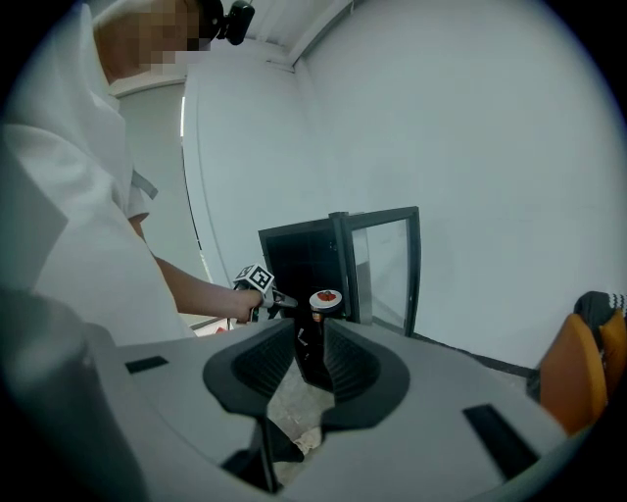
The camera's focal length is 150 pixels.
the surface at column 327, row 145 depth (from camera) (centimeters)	106
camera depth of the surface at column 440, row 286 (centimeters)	75
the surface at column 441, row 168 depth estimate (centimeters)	58
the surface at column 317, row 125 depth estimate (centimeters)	105
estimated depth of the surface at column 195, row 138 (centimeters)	66
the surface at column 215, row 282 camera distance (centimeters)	85
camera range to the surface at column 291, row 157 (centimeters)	102
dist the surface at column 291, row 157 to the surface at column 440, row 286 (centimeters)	138
